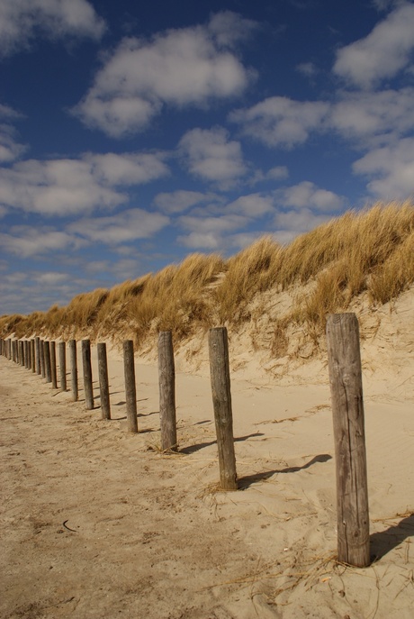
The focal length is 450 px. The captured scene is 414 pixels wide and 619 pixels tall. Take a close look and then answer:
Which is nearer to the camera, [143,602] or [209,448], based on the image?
[143,602]

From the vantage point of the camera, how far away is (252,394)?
8.97m

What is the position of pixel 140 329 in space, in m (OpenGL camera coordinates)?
(-2.29, -0.68, -15.66)

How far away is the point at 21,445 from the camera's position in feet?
22.9

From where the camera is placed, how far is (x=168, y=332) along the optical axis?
5988mm

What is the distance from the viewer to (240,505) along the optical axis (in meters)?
4.08

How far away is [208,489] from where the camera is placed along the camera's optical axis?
14.8ft

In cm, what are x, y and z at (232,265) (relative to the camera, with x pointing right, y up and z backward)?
(80, 137, -1405)

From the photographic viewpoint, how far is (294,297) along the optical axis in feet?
36.2

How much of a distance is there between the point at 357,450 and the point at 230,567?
121cm

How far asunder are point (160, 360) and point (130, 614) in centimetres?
355

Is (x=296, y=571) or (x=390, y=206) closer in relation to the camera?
(x=296, y=571)

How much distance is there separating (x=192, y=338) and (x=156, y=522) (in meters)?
9.10

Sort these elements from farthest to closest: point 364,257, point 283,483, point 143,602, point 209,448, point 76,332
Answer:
1. point 76,332
2. point 364,257
3. point 209,448
4. point 283,483
5. point 143,602

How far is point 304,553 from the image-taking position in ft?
10.4

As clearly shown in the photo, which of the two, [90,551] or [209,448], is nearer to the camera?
[90,551]

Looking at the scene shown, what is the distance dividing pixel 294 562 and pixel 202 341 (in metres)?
9.59

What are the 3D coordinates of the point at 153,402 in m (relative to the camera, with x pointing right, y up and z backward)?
(-1.11, -1.92, -9.39)

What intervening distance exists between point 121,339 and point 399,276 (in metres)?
11.3

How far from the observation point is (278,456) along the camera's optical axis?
5.37 meters

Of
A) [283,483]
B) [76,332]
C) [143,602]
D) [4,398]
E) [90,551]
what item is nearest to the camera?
[143,602]

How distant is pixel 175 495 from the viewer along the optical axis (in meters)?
4.50

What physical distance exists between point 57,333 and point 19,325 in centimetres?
1357
